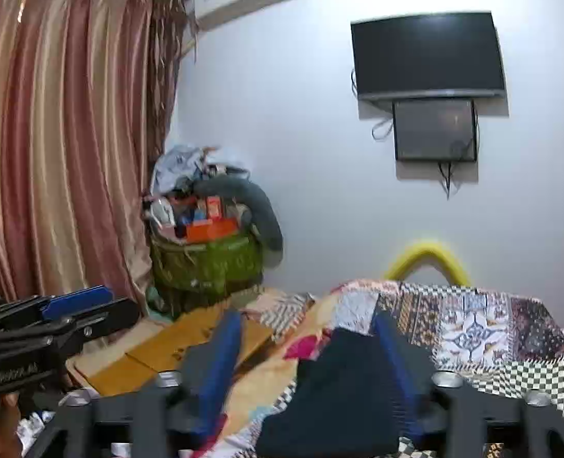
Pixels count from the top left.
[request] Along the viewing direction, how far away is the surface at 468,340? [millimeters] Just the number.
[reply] 667
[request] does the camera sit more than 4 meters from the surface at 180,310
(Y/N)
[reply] N
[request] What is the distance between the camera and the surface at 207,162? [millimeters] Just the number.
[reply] 1847
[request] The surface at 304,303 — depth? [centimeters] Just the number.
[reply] 118.4
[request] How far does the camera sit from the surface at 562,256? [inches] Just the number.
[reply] 44.2
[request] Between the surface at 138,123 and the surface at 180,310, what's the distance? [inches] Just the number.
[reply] 50.8
